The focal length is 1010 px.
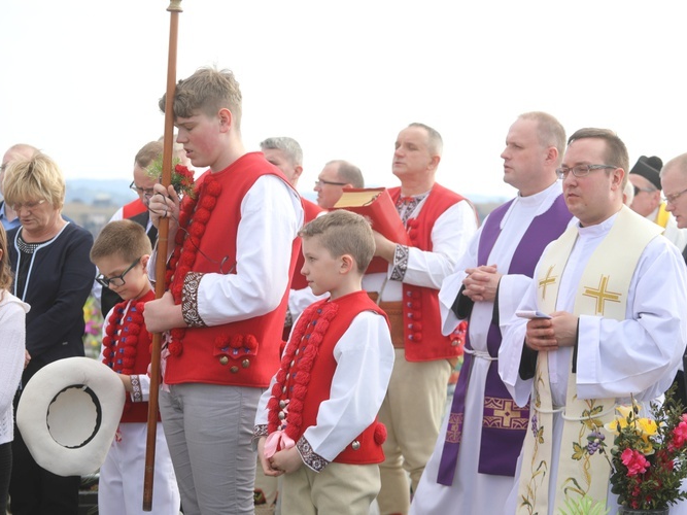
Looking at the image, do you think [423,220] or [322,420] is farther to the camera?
[423,220]

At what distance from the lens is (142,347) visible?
5541 millimetres

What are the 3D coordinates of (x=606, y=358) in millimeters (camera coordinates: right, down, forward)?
(1133, 438, 4365)

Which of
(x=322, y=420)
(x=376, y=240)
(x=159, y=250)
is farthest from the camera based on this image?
(x=376, y=240)

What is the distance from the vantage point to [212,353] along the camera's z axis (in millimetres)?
4632

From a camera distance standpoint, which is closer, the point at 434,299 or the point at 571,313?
the point at 571,313

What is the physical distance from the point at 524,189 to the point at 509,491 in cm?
168

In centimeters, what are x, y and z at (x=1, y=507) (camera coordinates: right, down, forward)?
(-172, 126, 510)

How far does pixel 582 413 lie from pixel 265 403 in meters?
1.41

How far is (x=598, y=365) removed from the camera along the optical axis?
4.36m

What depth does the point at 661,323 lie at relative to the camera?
4.30m

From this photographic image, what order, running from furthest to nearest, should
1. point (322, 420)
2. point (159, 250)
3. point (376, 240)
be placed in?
point (376, 240), point (159, 250), point (322, 420)

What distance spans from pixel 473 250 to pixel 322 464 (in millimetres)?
2170

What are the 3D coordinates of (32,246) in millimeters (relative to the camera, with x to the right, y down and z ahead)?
(-1904, -66, 6214)

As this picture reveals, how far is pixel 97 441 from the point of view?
5.08 m

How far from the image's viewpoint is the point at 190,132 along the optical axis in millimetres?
4766

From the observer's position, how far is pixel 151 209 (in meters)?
4.86

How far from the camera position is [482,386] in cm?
560

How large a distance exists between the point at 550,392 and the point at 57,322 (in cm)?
302

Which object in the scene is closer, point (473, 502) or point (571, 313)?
point (571, 313)

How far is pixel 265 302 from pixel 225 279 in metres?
0.21

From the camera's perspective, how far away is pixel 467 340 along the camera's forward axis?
581 centimetres

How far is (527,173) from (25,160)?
3.05 metres
